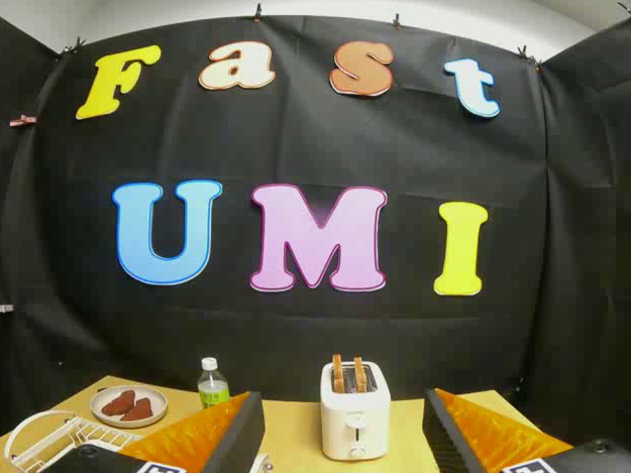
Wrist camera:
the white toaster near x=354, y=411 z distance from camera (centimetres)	46.4
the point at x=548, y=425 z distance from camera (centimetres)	73.3
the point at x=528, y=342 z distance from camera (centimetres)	89.9
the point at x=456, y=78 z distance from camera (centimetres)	94.6
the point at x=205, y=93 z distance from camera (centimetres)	86.3
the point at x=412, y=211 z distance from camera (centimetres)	87.7
